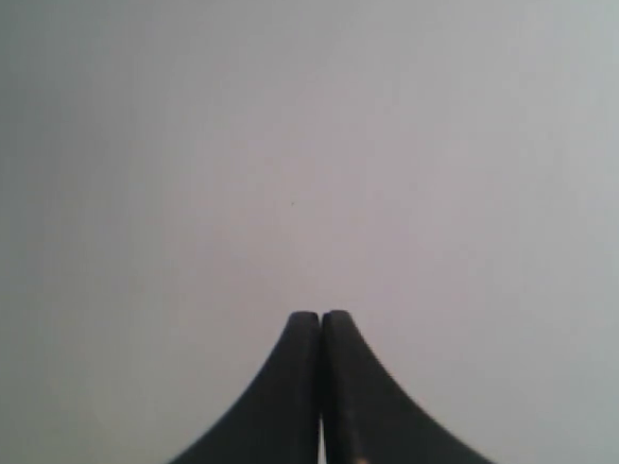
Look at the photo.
farther one between point (x=278, y=61) and point (x=93, y=397) = point (x=93, y=397)
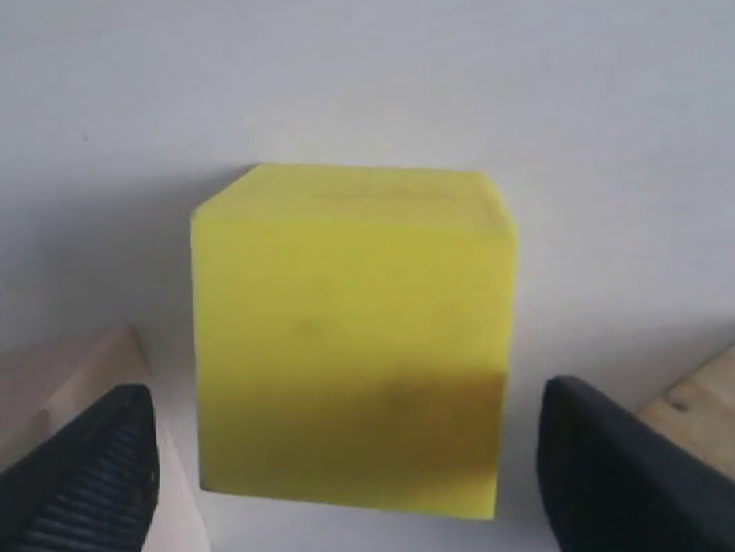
farther one between point (x=576, y=104) and point (x=308, y=355) = point (x=576, y=104)
